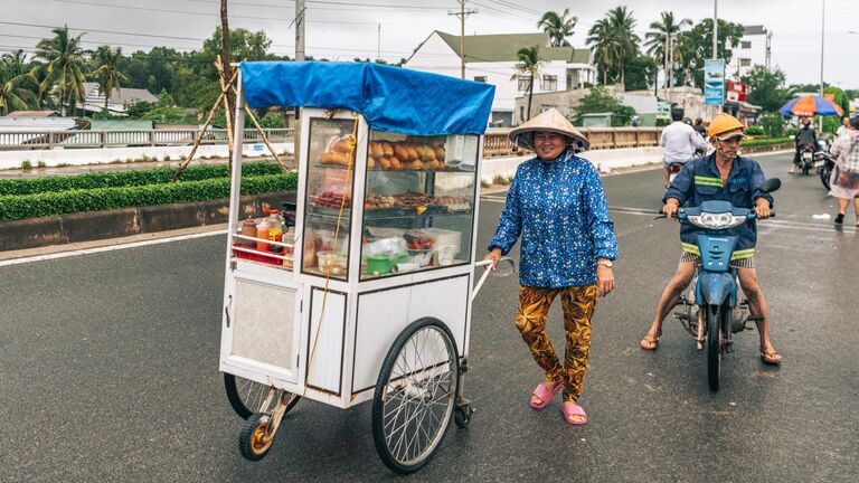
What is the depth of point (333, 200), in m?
3.94
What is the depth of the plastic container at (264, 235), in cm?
425.4
